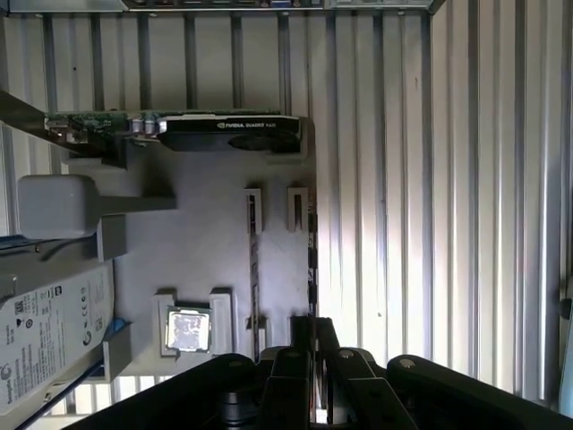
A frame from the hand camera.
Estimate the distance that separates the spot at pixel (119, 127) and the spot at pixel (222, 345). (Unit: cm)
18.4
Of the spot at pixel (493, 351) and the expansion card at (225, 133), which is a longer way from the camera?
spot at pixel (493, 351)
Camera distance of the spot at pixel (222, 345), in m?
0.292
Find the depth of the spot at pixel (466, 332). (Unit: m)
0.310
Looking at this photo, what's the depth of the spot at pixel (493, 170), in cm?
30.0
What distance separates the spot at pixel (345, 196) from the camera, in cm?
29.9
